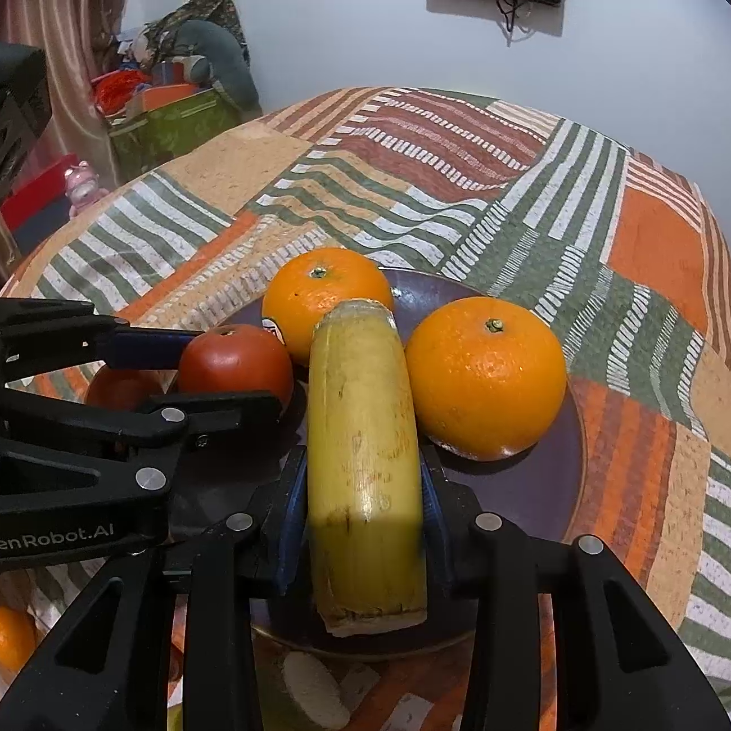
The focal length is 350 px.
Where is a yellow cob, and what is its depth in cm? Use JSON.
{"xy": [365, 504], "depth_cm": 8.5}
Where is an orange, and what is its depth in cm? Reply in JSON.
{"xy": [487, 369], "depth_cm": 11.1}
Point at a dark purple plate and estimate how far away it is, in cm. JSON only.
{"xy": [533, 488], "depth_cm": 12.3}
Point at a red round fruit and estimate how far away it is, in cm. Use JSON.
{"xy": [230, 356], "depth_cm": 12.5}
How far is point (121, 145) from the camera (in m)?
0.951
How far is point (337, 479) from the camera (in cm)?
9.0
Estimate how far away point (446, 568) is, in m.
0.066
